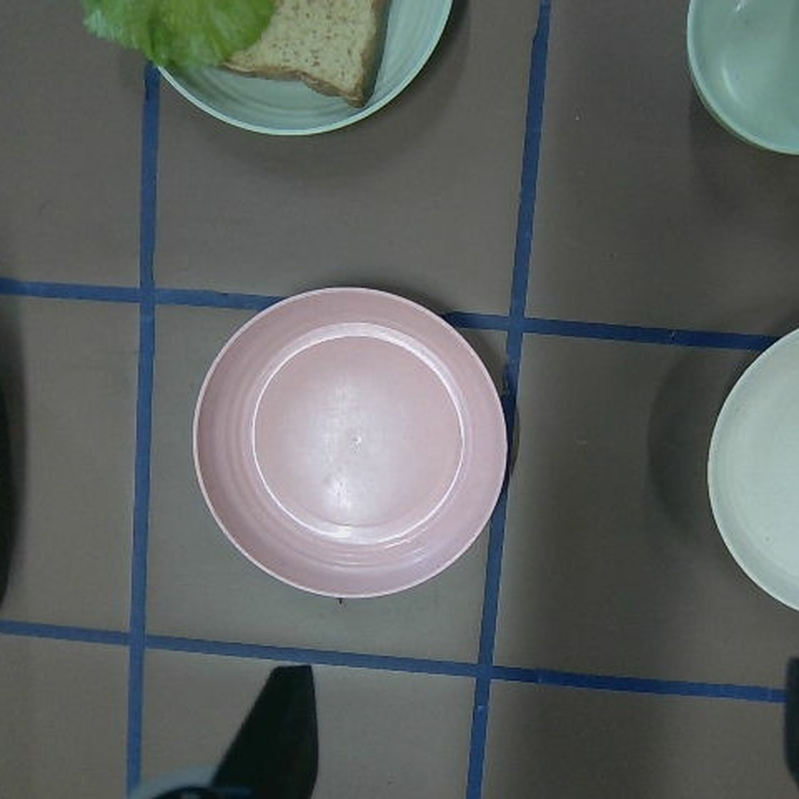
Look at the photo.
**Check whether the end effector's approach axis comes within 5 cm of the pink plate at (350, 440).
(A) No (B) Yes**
A

